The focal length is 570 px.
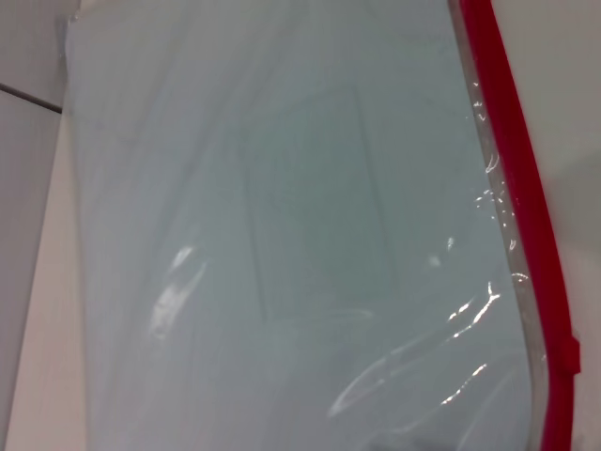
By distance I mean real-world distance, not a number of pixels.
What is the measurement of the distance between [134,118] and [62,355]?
0.144 meters

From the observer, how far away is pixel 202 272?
0.976ft

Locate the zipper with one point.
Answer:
[526,216]

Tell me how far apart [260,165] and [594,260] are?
154 millimetres

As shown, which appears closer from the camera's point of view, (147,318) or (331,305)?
(331,305)

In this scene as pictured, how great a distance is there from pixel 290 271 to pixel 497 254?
9.3 centimetres

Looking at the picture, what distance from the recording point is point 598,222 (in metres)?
0.211

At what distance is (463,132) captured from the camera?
0.785 ft

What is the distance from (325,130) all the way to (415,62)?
5.0 centimetres

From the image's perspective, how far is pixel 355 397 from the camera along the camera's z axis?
247 mm

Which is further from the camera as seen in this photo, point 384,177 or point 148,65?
point 148,65

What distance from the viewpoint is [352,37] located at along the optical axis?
0.269 metres

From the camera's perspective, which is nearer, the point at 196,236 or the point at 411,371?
the point at 411,371

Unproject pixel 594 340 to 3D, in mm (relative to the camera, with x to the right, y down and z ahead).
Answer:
(108, 40, 207)

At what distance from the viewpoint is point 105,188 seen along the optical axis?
337mm

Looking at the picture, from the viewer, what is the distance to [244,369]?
0.276m

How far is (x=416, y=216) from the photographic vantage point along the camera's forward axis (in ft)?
0.797

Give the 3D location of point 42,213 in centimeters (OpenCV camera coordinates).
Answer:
(-15.3, -0.9, 35.2)
